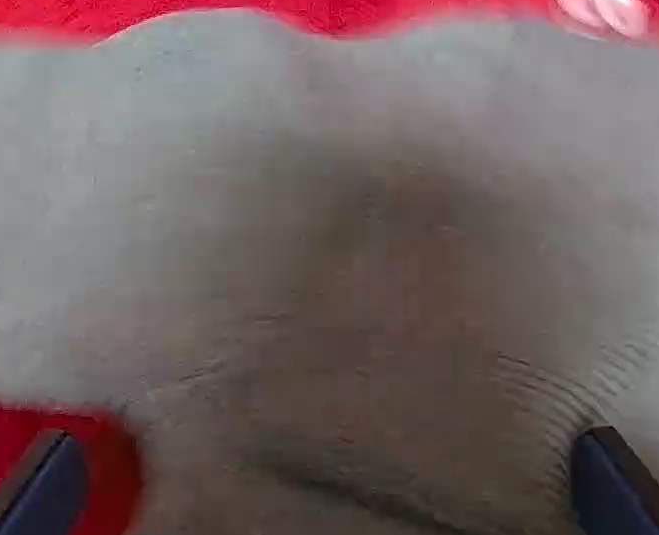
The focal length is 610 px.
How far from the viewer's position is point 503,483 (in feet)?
0.365

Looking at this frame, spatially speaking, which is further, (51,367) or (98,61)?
(98,61)

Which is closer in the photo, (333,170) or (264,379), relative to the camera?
(264,379)

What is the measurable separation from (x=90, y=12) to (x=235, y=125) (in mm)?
73

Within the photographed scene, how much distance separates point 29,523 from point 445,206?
11.0cm

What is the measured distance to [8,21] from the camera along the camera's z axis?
16.9 cm

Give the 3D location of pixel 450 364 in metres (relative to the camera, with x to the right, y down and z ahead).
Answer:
(0.025, 0.020, 0.122)

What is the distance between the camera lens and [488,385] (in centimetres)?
12.0

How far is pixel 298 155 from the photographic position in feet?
0.492

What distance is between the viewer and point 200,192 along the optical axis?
144mm

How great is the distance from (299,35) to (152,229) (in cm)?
8.0

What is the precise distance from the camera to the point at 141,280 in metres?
0.133

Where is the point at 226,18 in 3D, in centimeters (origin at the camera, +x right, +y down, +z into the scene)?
(-3.3, -7.9, 18.2)

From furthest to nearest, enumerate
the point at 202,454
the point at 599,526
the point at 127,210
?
the point at 127,210, the point at 202,454, the point at 599,526

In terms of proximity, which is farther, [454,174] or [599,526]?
[454,174]

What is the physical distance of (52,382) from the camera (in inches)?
4.75

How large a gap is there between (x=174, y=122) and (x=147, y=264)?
43 millimetres

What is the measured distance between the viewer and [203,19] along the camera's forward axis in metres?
0.180

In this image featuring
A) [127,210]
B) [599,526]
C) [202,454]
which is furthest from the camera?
[127,210]

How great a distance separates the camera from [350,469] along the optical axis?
0.114 metres

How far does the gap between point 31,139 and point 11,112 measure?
13 mm

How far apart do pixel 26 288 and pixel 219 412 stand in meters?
0.055

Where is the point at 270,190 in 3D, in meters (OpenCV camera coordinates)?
(-0.014, -0.018, 0.145)
